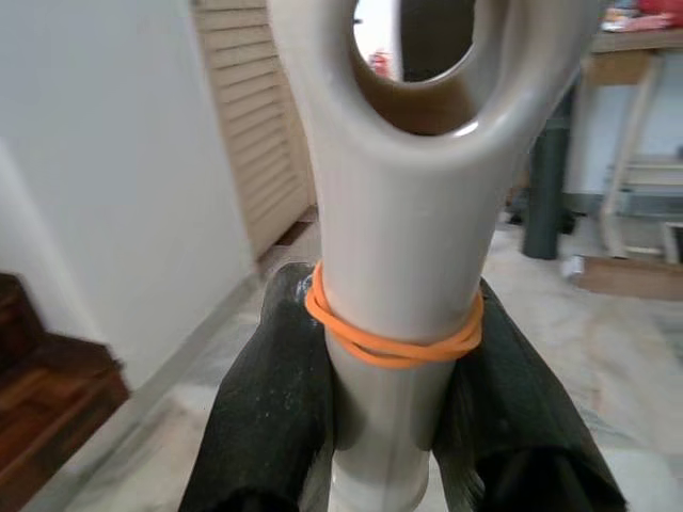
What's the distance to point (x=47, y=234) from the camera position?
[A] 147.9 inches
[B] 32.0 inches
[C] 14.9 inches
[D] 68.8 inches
B
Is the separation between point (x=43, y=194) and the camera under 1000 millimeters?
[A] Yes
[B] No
A
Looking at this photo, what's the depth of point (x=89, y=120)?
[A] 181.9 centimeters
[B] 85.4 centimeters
B
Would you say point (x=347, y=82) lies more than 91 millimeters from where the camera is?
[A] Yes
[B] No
B
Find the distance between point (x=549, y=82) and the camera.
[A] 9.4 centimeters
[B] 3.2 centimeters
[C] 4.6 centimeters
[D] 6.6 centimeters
D
